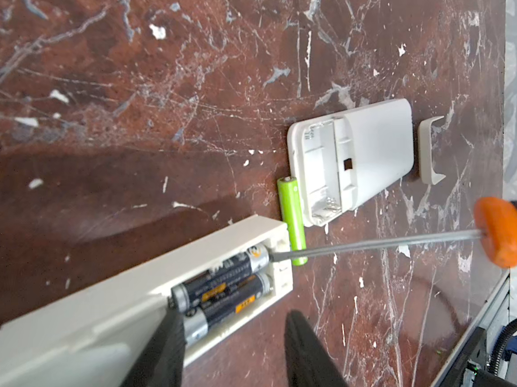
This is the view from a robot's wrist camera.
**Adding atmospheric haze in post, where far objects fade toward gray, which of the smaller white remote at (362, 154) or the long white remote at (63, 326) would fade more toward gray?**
The smaller white remote.

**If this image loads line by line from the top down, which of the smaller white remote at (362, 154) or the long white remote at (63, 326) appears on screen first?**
The smaller white remote.

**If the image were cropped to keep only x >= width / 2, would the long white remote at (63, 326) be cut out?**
Yes.

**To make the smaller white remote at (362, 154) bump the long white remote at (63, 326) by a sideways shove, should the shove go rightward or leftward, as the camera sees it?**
Leftward.

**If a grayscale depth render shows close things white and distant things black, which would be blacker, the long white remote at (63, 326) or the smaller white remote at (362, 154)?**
The smaller white remote.

